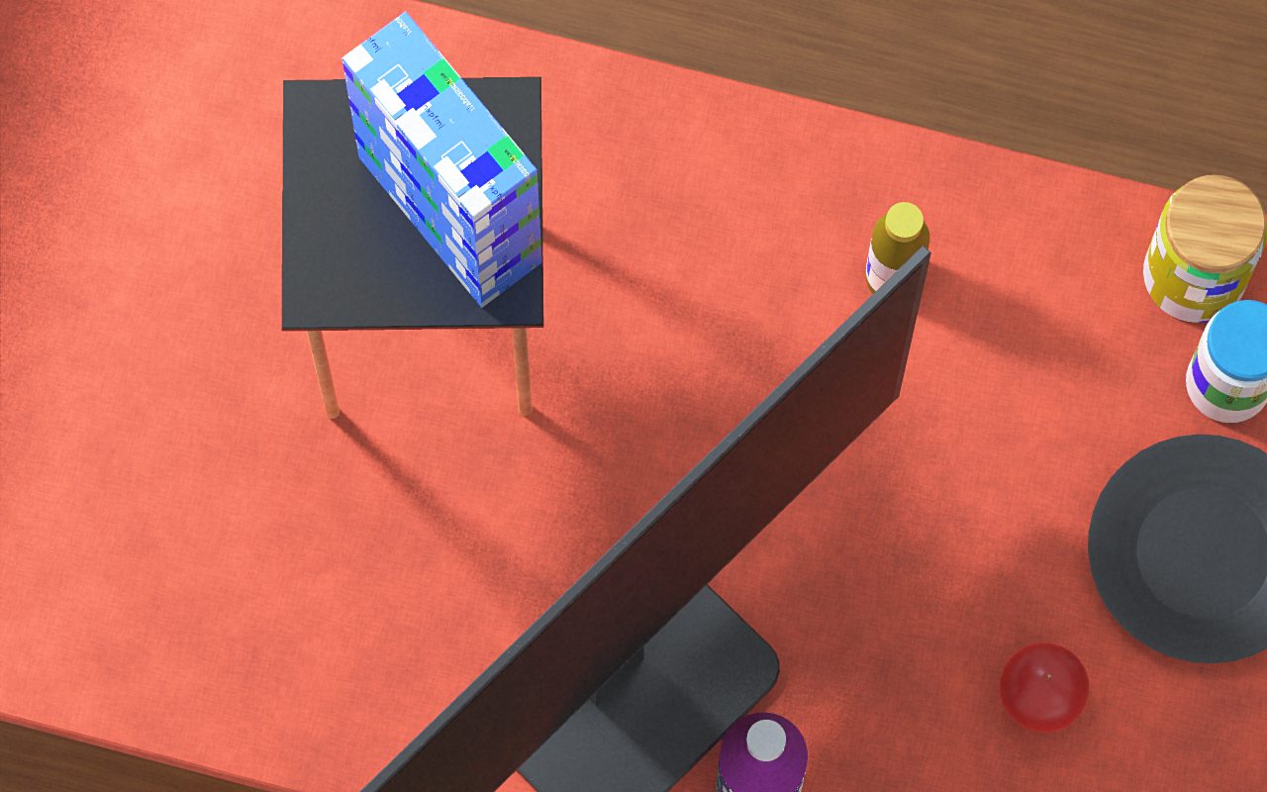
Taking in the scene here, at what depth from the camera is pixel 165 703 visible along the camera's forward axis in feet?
11.88

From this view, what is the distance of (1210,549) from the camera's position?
3.65 m

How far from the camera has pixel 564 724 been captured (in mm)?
3606

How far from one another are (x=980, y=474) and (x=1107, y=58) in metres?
1.09

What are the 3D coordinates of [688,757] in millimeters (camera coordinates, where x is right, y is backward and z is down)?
(45, -3598, 295)

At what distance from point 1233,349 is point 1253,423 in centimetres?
13.9

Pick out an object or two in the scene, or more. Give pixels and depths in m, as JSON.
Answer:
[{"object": "monitor", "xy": [651, 605], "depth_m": 3.393}, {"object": "plate", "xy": [1186, 547], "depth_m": 3.654}]

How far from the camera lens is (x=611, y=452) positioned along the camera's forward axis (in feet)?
12.07

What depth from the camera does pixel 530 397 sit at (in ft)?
11.95

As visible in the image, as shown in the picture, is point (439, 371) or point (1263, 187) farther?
point (1263, 187)

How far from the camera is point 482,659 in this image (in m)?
3.63

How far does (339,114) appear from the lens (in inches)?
135.15

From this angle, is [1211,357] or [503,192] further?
[1211,357]

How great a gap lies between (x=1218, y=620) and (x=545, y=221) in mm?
654

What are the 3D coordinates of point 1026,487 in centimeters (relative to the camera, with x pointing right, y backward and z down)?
(32.7, -367.2, 7.6)

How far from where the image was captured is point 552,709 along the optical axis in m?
3.40

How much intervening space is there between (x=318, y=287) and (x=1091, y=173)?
73.0 cm
